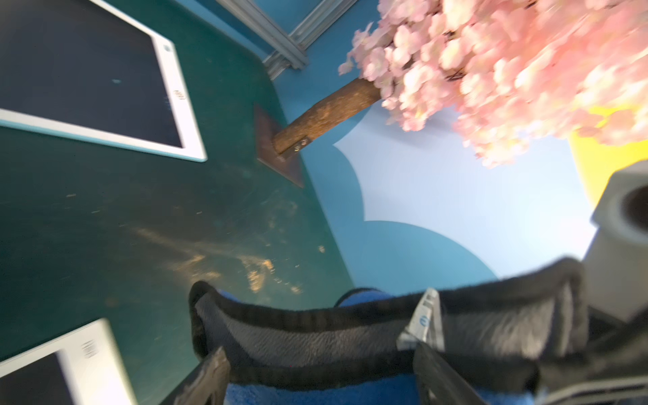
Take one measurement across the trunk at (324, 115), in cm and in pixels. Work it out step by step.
True size ~ 5.0 cm
Opposite edges: (317, 103), (332, 127)
Size in the image = sqrt((332 - 317)**2 + (127 - 103)**2) = 28 px
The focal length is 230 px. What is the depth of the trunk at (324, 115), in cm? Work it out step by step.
Depth = focal length * true size / size in the image = 230 * 5.0 / 28 = 41.1 cm
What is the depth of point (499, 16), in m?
0.271
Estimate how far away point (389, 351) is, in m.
0.089
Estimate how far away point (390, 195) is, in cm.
54.2
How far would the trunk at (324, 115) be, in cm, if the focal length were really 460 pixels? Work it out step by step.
Depth = focal length * true size / size in the image = 460 * 5.0 / 28 = 82.1 cm
